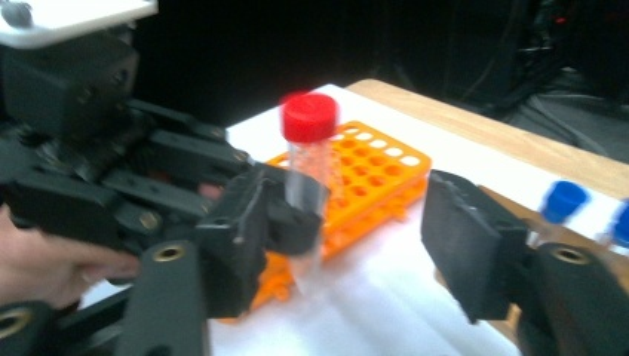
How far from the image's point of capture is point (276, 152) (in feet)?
1.476

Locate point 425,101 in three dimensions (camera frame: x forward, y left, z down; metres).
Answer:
(0.547, -0.189, -0.129)

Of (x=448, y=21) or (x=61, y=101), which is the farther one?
(x=448, y=21)

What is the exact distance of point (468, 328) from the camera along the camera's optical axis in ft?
0.763

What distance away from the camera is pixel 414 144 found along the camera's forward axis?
421 millimetres

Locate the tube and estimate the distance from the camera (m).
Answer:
(307, 169), 0.122 m

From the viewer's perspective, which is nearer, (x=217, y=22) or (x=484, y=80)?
(x=217, y=22)

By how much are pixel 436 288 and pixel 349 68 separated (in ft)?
4.664

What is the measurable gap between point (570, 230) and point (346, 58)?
56.92 inches

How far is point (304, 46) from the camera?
4.288 ft

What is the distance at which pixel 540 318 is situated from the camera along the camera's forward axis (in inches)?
2.40

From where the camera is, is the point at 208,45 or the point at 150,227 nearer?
the point at 150,227

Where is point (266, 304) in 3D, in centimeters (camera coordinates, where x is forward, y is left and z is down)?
(27.0, 4.0, 10.7)

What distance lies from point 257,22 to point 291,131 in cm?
113.4

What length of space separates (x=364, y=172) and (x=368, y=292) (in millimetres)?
114

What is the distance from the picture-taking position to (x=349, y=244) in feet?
0.955

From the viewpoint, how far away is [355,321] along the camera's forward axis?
0.818 ft

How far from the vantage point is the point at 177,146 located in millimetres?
161
